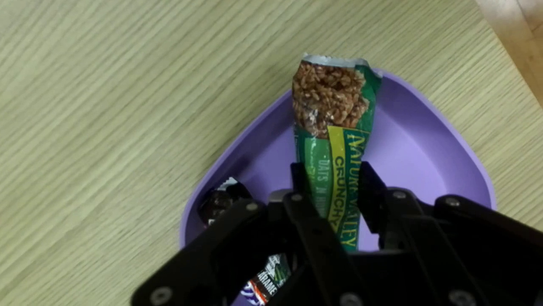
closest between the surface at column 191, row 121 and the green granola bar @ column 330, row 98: The green granola bar @ column 330, row 98
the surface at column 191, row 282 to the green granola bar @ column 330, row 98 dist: 104 mm
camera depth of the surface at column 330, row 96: 152 mm
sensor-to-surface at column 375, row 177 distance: 149 mm
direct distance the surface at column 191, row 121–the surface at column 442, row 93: 173 mm
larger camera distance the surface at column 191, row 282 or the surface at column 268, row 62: The surface at column 268, row 62
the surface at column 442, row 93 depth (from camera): 219 mm
